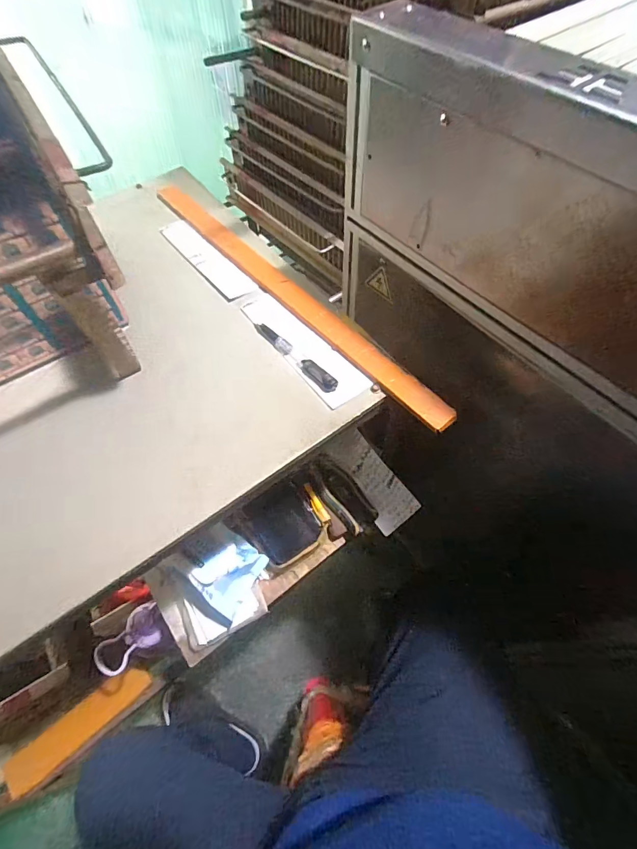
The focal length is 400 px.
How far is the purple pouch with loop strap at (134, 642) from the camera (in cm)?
63.5
